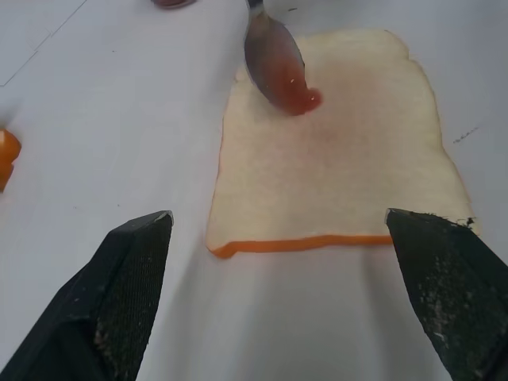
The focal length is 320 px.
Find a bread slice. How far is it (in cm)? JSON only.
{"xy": [311, 180], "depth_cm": 14.3}
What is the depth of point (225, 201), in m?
0.15
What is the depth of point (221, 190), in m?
0.15
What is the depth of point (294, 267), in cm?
13.5
